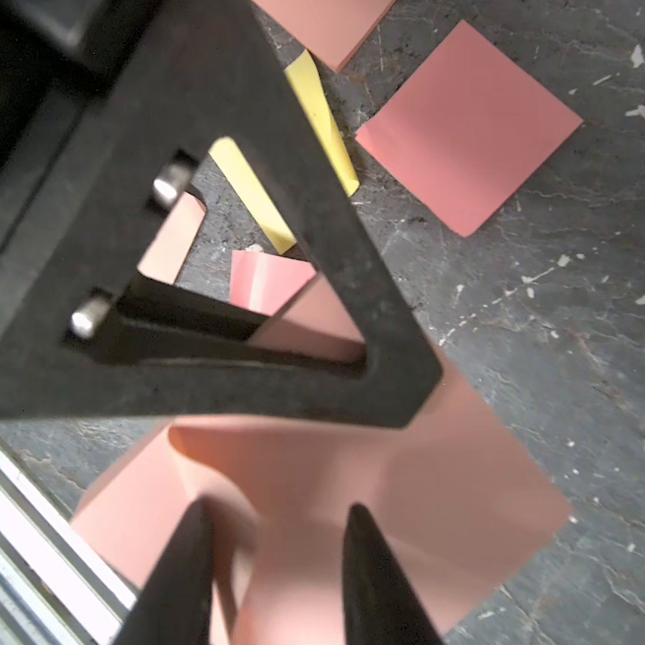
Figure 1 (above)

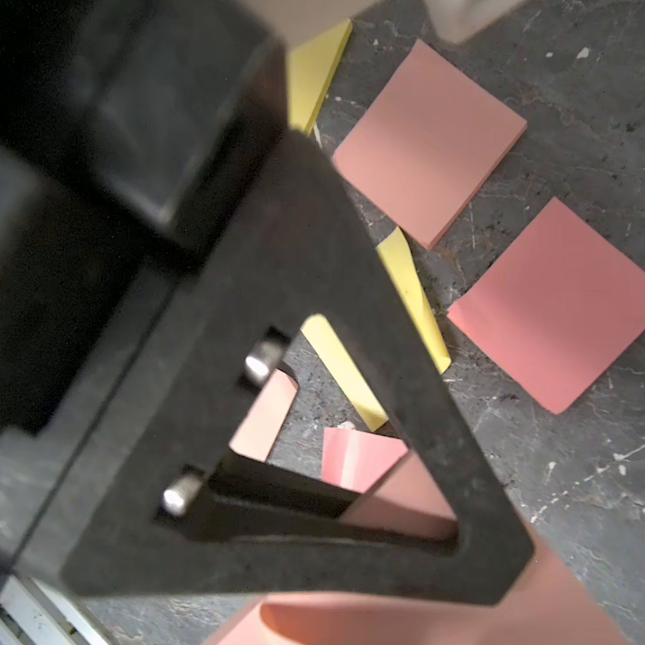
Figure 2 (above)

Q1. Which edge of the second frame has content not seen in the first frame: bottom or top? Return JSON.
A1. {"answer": "top"}

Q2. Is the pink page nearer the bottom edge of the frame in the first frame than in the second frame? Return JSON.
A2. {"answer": "no"}

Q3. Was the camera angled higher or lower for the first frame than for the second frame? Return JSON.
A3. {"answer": "lower"}

